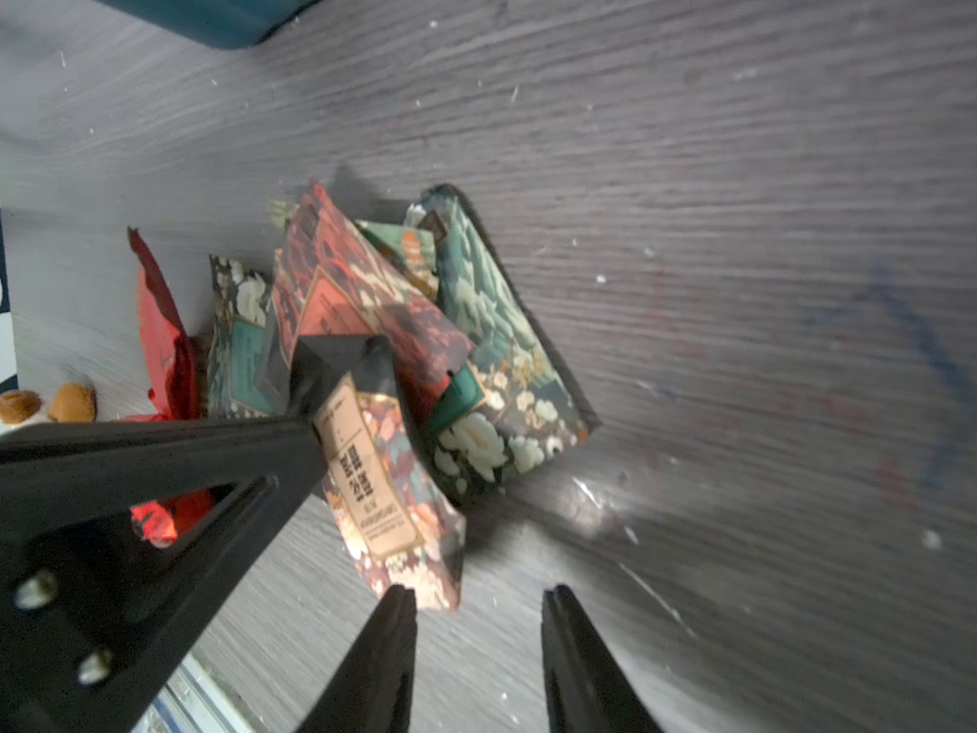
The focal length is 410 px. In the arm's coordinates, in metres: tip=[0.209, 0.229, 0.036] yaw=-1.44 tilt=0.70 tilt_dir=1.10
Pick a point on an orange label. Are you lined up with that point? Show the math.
Orange label: at (370, 497)
Where the gripper would land, going straight down: (542, 556)
Gap right in the picture ≈ -0.045 m
Gap up in the picture ≈ 0.013 m
Picture right, in the arm's axes = (cos(yaw), sin(yaw)) = (cos(-1.44), sin(-1.44)) = (0.130, -0.991)
Picture up, in the arm's axes = (-sin(yaw), cos(yaw)) = (0.991, 0.130)
Move = gap right · picture right + gap up · picture up = -0.045 · (0.130, -0.991) + 0.013 · (0.991, 0.130) = (0.007, 0.046) m
Goal = tip + move = (0.209, 0.229) + (0.007, 0.046) = (0.216, 0.275) m
Length of the move = √(0.007² + 0.046²) = 0.047 m
Lined up (within 0.02 m)? 0.047 ≥ 0.02, so no
